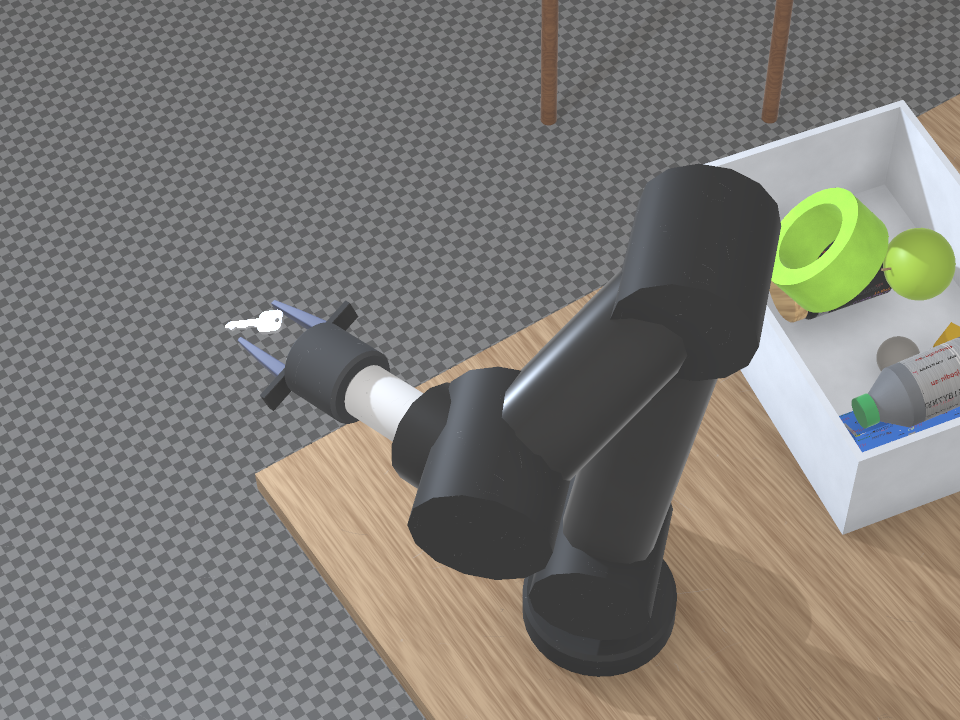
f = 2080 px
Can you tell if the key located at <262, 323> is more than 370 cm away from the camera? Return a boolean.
False
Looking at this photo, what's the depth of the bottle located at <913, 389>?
I'd say 191 cm.
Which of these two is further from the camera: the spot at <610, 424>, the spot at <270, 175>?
Farther: the spot at <270, 175>
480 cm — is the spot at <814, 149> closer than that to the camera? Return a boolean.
True
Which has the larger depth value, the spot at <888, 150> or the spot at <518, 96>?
It's the spot at <518, 96>.
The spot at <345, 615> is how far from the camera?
The spot at <345, 615> sits about 299 cm away.
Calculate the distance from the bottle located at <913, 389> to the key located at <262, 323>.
Just about 62 cm.
